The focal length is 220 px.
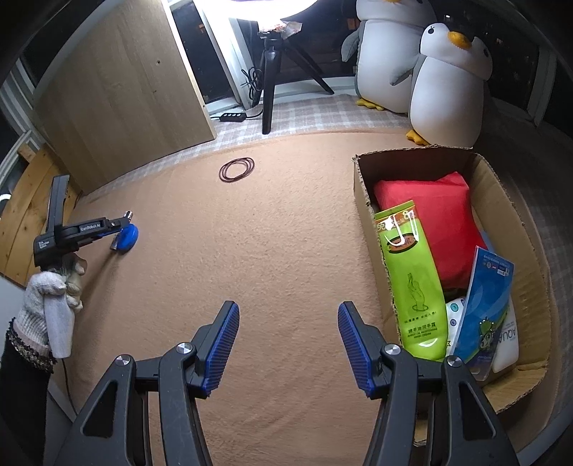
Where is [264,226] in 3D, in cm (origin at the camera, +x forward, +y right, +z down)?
(26.1, -2.8, -2.6)

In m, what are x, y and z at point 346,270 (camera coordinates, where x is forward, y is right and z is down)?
(0.216, 0.059, 0.021)

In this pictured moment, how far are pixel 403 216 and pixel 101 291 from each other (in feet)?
1.50

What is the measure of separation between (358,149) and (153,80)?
397mm

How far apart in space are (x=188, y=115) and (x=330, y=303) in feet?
1.35

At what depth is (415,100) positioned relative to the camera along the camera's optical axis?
0.22 metres

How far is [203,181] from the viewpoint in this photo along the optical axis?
330 mm

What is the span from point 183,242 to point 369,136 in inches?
12.57

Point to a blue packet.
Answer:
[484,308]

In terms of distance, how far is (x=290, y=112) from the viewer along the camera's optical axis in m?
0.38

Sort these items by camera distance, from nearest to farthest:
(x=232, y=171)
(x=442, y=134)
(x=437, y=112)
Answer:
1. (x=437, y=112)
2. (x=442, y=134)
3. (x=232, y=171)

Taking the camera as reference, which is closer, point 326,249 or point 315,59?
point 326,249

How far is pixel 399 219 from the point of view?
174 millimetres

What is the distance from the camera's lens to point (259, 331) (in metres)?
0.21

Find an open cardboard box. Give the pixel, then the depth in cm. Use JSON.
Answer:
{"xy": [365, 194], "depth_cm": 17.4}

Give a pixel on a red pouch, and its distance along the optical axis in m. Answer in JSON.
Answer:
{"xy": [437, 219], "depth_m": 0.158}

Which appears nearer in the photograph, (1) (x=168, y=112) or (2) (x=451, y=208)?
(2) (x=451, y=208)

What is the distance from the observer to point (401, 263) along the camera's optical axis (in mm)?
158

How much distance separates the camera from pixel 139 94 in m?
0.29

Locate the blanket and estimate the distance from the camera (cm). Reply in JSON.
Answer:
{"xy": [269, 233], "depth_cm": 25.6}

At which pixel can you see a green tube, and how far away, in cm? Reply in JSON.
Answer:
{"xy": [412, 283], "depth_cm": 14.7}

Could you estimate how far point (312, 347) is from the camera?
7.49 inches
